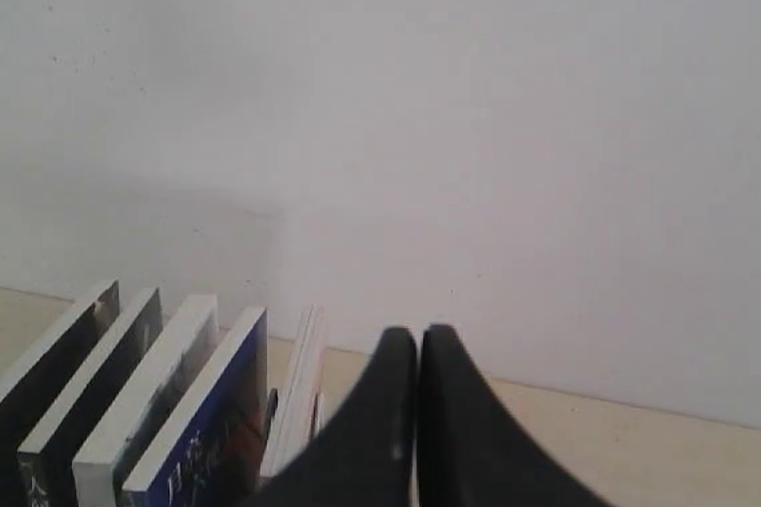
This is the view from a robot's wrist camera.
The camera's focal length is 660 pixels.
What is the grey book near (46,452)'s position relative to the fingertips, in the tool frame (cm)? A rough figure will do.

17 to the left, then 14 down, then 14 forward

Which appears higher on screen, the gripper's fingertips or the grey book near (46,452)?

the gripper's fingertips

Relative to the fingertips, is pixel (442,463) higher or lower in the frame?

lower

